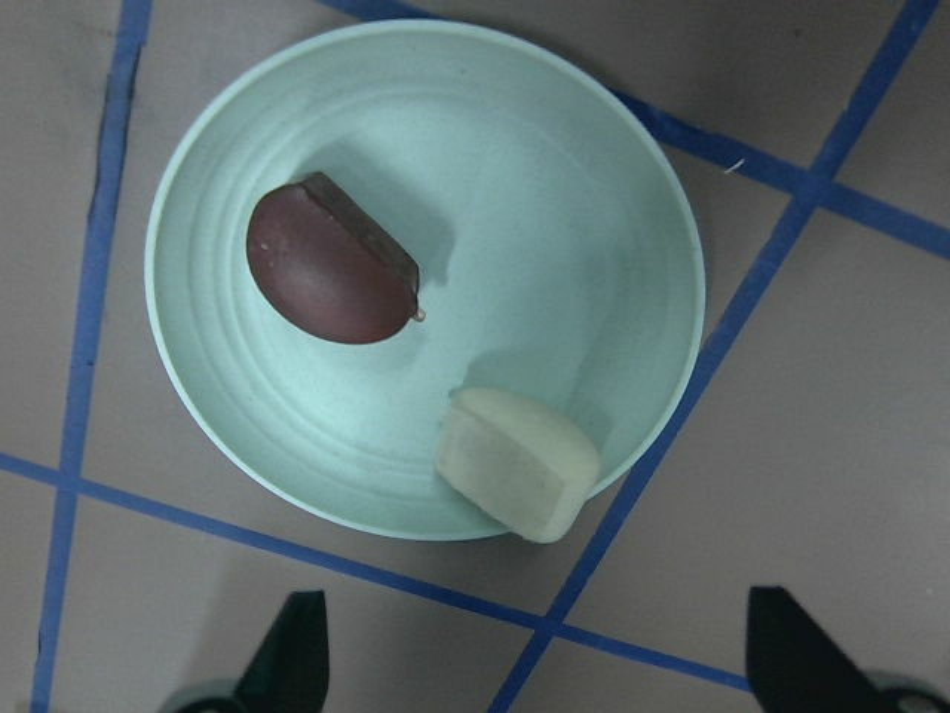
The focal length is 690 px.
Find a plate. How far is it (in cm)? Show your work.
Location: (539, 211)
Opposite edges: (172, 383), (673, 173)
Apparent size = √((673 - 172)² + (383 - 173)²) = 543 px
Actual size ≈ 19.5 cm
Depth = focal length × actual size / apparent size = 690 × 19.5 / 543 = 24.8 cm
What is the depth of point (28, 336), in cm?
28.3
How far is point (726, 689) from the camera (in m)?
0.363
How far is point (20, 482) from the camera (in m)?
0.317
